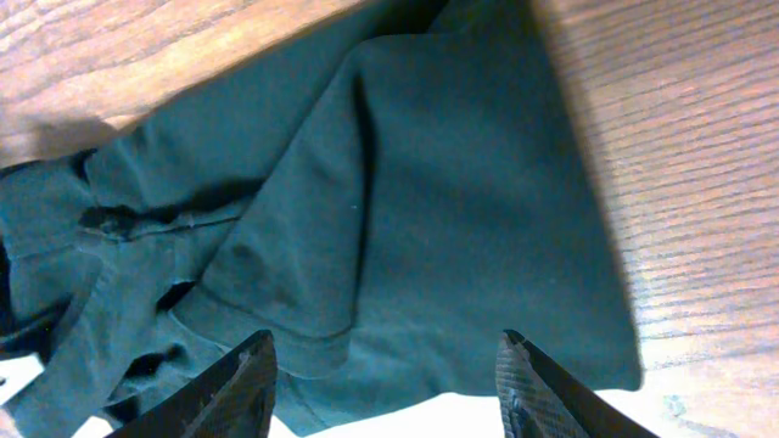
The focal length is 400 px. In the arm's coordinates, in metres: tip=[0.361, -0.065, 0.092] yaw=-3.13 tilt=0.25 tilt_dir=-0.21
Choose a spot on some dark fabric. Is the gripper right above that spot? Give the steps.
Dark fabric: pixel (349, 190)
Going straight down, the gripper lands at: (439, 214)
Gap right in the image ≈ -0.042 m
Gap up in the image ≈ 0.010 m
Image right, in the arm's axes = (cos(yaw), sin(yaw)) = (cos(-3.13), sin(-3.13)) = (-1.000, -0.012)
Image up, in the arm's axes = (-sin(yaw), cos(yaw)) = (0.012, -1.000)
Move = gap right · image right + gap up · image up = -0.042 · (-1.000, -0.012) + 0.010 · (0.012, -1.000) = (0.042, -0.009) m
Target = tip + move = (0.361, -0.065) + (0.042, -0.009) = (0.403, -0.074) m
Length of the move = √(0.042² + (-0.009)²) = 0.043 m
Lined up (within 0.02 m)? 0.043 ≥ 0.02, so no
